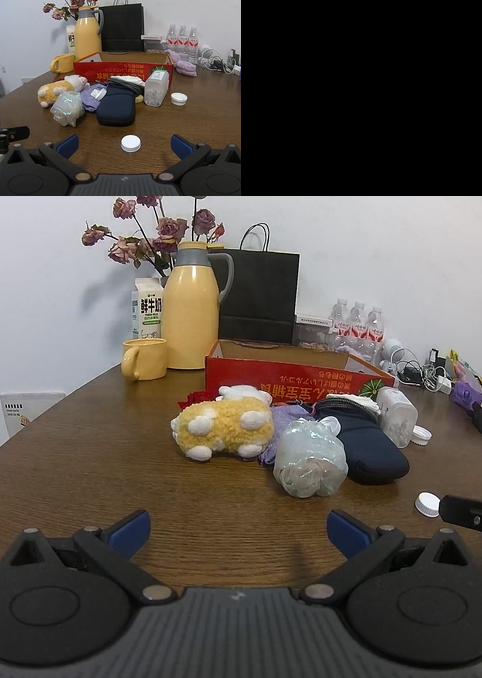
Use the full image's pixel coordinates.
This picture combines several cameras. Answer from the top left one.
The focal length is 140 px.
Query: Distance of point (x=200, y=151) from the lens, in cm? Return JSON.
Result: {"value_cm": 7.5}
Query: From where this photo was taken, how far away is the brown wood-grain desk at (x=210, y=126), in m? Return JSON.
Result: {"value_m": 0.234}
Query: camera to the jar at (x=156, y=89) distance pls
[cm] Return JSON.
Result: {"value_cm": 29.4}
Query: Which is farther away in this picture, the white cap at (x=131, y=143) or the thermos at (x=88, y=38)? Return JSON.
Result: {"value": "thermos"}
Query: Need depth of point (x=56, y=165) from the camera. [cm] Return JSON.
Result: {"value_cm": 6.3}
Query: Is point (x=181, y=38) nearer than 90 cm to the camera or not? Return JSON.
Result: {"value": true}
